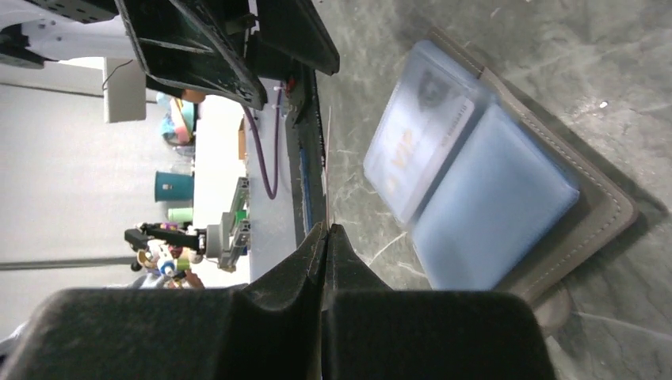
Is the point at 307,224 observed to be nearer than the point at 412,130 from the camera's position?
No

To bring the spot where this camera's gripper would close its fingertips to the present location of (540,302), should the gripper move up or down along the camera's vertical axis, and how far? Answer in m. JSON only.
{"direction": "down", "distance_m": 0.029}

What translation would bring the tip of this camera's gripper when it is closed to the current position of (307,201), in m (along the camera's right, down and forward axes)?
(-0.039, -0.002, 0.288)

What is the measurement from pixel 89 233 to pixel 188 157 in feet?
3.00

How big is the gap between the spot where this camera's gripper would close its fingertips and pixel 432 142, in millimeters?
83

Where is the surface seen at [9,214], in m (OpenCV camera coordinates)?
(-2.291, 0.177, 2.341)

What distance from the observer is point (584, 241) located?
0.12 m

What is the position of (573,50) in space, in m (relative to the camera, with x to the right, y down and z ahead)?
(0.093, -0.056, 0.137)

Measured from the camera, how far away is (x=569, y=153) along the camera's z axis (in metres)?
0.13

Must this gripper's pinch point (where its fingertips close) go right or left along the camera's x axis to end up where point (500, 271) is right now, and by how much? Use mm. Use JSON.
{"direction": "right", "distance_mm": 73}

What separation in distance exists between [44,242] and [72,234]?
0.536 feet

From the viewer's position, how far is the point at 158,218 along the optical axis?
2.67m

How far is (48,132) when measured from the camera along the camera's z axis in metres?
2.56

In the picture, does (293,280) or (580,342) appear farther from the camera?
(580,342)

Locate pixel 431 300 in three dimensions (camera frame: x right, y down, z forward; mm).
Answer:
(8, 11, 33)

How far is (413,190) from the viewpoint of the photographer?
0.21 meters

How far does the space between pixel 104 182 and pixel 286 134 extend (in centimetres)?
267.8

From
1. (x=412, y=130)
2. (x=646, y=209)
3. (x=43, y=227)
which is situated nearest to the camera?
(x=646, y=209)

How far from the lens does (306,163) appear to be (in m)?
0.45

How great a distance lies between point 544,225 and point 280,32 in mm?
183

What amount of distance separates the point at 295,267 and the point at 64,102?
11.229ft

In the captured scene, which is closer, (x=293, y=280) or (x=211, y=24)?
(x=293, y=280)

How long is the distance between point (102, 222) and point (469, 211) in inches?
117.81

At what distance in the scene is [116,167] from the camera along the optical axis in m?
2.66

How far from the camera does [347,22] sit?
351 mm

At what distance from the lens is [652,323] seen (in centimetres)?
11.0

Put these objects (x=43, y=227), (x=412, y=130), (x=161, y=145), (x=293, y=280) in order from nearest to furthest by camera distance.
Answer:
(x=293, y=280) < (x=412, y=130) < (x=43, y=227) < (x=161, y=145)
